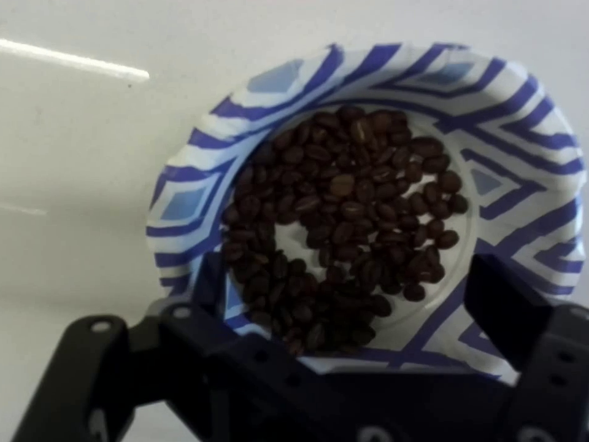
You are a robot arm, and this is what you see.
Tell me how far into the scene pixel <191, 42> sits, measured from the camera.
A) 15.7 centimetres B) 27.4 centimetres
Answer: A
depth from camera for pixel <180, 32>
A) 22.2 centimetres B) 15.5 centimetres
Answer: B
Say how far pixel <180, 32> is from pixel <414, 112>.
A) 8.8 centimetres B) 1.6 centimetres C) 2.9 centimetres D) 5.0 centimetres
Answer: A
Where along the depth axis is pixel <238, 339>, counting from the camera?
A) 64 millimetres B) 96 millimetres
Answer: B
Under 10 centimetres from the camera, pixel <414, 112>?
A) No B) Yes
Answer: A
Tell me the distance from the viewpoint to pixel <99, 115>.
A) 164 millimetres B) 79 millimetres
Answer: A
